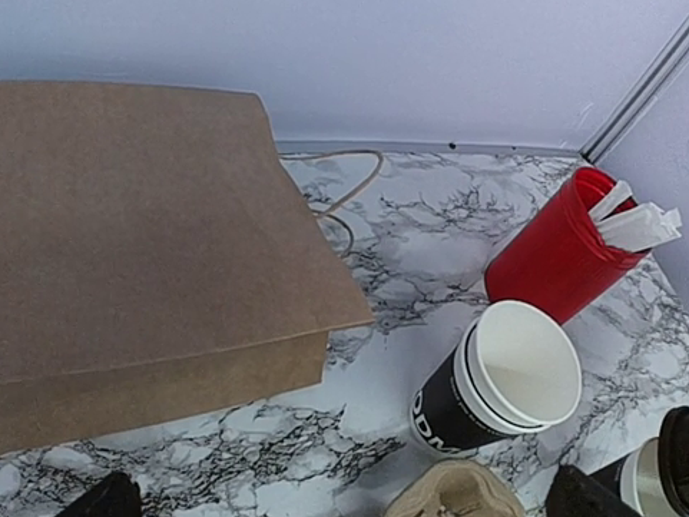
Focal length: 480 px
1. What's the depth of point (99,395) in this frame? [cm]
25.3 centimeters.
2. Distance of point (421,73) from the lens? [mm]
529 millimeters.
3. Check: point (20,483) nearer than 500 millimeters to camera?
Yes.
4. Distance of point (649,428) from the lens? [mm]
463 millimeters.
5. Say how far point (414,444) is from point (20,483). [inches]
11.8 inches.
